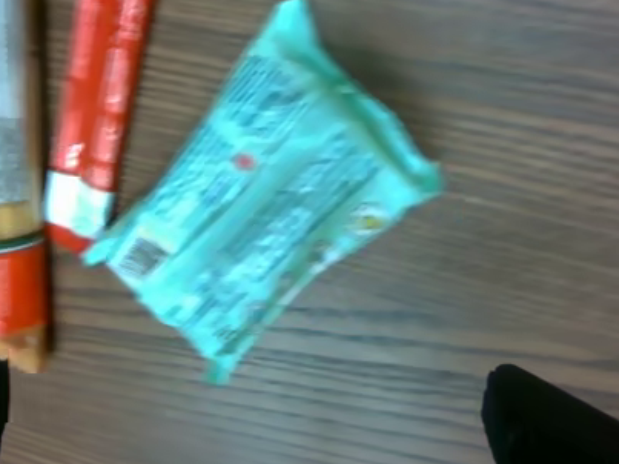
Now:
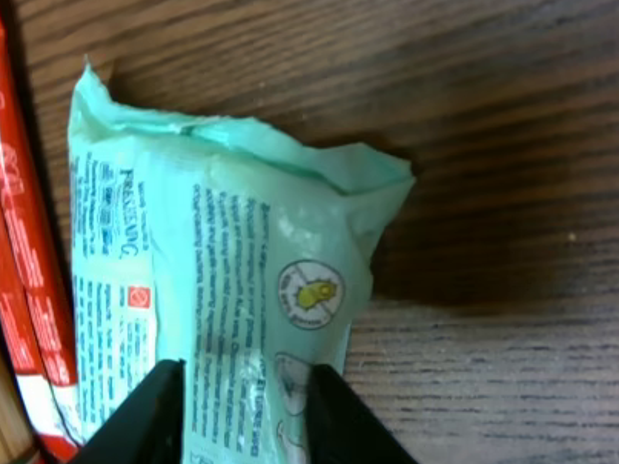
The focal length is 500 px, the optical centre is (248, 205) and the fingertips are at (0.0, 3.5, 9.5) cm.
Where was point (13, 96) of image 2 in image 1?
out of view
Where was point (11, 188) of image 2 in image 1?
[130, 34]
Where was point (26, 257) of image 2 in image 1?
[118, 88]
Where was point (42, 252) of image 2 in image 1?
[128, 89]
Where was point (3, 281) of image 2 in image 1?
[83, 98]
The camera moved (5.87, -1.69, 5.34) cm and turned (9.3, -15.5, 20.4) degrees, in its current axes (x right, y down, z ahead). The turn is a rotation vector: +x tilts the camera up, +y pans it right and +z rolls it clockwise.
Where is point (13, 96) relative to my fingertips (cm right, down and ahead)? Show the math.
In image 1: out of view, so can't triangulate
Depth ≈ 13.5 cm
Right of the camera = (x − centre x) × depth ÷ focal length = (13 − 248) × 13.5 ÷ 500 = -6.3 cm
Down from the camera = (y − centre y) × depth ÷ focal length = (96 − 205) × 13.5 ÷ 500 = -2.9 cm
Offset = (right, down, depth) − fingertips = (-6.3, -2.9, 13.5) − (0.0, 3.5, 9.5) = (-6.3, -6.4, 4.0) cm
Would closing now pinch that exact spot? no
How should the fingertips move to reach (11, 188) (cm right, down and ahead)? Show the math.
In image 1: (130, 34)
Lens distortion: small
With the camera's turn undone = (130, 34) rotated by (-9.3, 15.5, -20.4) degrees = (232, 149)
Shift in x = 232 − 11 = 221 px
Pixels from centre = 232 − 248 = -16 px
Depth = (focal length × move right − pixels from centre × move ahead) ÷ shift = (500 × 5.87 − (-16) × 5.34) ÷ 221 = (2935 − (-85.44)) ÷ 221 = 3020.44 ÷ 221 = 13.7 cm
Right of the camera = (x − centre x) × depth ÷ focal length = (11 − 248) × 13.7 ÷ 500 = -6.5 cm
Down from the camera = (y − centre y) × depth ÷ focal length = (188 − 205) × 13.7 ÷ 500 = -0.5 cm
Offset = (right, down, depth) − fingertips = (-6.5, -0.5, 13.7) − (0.0, 3.5, 9.5) = (-6.5, -4.0, 4.2) cm
Would closing now pinch that exact spot? no
